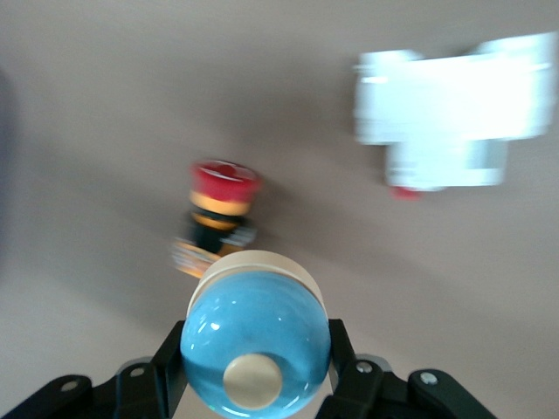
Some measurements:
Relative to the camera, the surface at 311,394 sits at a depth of 12.3 cm.
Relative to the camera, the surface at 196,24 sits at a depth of 20.8 cm.
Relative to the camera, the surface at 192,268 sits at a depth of 22.9 cm.
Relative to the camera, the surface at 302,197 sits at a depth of 22.4 cm.
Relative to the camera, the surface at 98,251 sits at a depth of 28.3 cm.
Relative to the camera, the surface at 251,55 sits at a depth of 20.5 cm.
